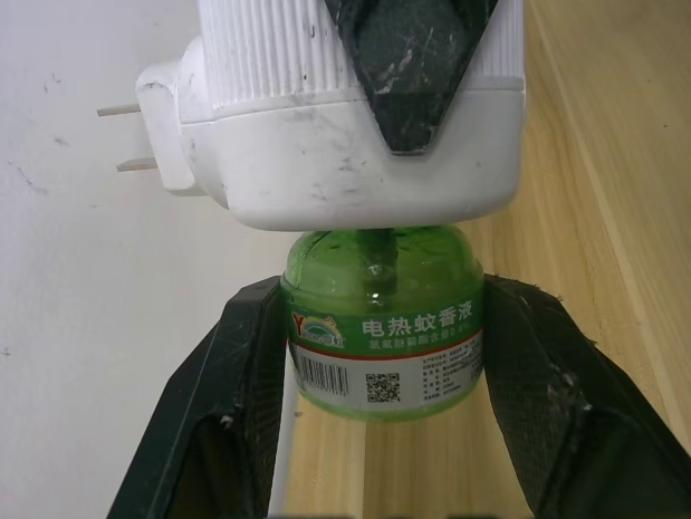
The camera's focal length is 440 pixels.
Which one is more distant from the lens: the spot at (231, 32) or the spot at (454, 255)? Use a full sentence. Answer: Given the spot at (231, 32) and the spot at (454, 255), the farther one from the lens is the spot at (454, 255).
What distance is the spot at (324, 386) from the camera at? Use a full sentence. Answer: The spot at (324, 386) sits 8 centimetres from the camera.
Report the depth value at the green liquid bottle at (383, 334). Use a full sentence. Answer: In camera coordinates, the green liquid bottle at (383, 334) has a depth of 8 centimetres.
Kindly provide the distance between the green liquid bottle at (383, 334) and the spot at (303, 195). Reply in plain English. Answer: Straight-line distance, the green liquid bottle at (383, 334) to the spot at (303, 195): 3 centimetres.
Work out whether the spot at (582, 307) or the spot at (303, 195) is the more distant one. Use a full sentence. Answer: In terms of distance to the camera, between the spot at (582, 307) and the spot at (303, 195) the larger belongs to the spot at (582, 307).
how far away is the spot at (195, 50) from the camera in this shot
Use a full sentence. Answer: From the viewpoint of this photo, the spot at (195, 50) is 7 centimetres away.
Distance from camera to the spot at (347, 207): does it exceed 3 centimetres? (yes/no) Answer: yes
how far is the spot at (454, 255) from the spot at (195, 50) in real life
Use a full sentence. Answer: The direct distance between the spot at (195, 50) and the spot at (454, 255) works out to 6 centimetres.
